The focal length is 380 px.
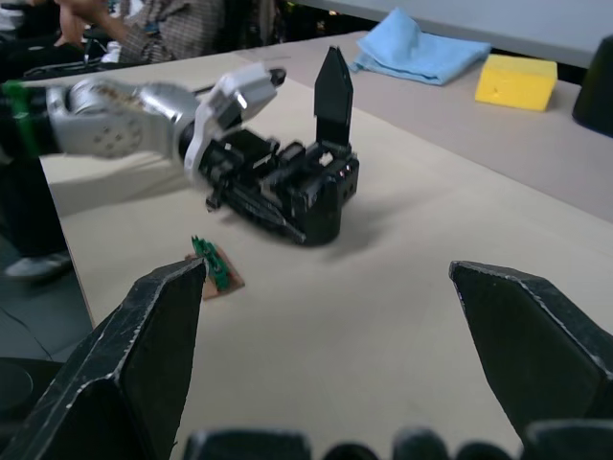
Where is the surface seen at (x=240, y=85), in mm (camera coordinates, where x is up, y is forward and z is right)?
(99, 262, -48)

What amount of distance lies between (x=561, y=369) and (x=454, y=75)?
0.689 m

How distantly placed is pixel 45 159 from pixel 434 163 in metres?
0.414

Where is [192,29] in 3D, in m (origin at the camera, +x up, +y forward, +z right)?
(0.537, 1.007, -0.316)

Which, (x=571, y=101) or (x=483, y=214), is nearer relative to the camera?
(x=483, y=214)

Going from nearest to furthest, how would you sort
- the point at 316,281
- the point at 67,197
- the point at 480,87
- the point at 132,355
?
the point at 132,355, the point at 316,281, the point at 67,197, the point at 480,87

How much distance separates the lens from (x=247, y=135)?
11.94 inches

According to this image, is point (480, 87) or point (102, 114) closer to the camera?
point (102, 114)

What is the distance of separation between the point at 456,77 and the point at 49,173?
2.077 feet

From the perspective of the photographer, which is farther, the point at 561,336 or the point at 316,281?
the point at 316,281

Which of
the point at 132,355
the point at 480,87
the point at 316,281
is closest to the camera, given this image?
the point at 132,355

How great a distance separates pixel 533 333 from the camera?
0.071 meters

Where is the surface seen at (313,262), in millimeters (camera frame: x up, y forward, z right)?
(-25, 269, 3)

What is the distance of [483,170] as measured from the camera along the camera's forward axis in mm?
386

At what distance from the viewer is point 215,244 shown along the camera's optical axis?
284mm

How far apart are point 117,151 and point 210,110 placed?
10.1cm

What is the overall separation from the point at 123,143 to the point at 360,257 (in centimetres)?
21.8

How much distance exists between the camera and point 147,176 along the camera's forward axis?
1.209 ft

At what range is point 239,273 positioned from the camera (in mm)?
258

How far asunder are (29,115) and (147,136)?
0.282 feet

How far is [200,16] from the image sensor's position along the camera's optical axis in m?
1.000

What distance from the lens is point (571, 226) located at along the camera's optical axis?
30.5cm

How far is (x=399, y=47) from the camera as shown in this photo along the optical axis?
703 millimetres
